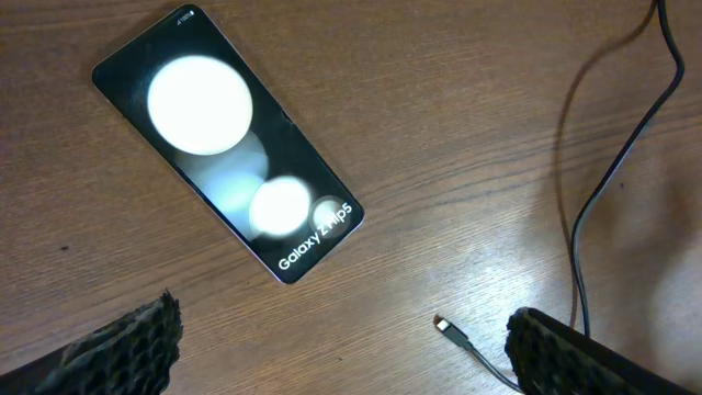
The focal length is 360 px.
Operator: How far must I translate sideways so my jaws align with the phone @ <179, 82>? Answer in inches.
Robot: 3.9 inches left
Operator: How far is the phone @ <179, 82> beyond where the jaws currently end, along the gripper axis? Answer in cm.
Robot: 14.1 centimetres
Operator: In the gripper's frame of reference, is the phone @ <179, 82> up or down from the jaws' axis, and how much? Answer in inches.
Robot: 1.7 inches up
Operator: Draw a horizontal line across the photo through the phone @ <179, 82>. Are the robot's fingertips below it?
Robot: yes
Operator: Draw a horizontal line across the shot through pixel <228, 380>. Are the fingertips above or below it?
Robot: above
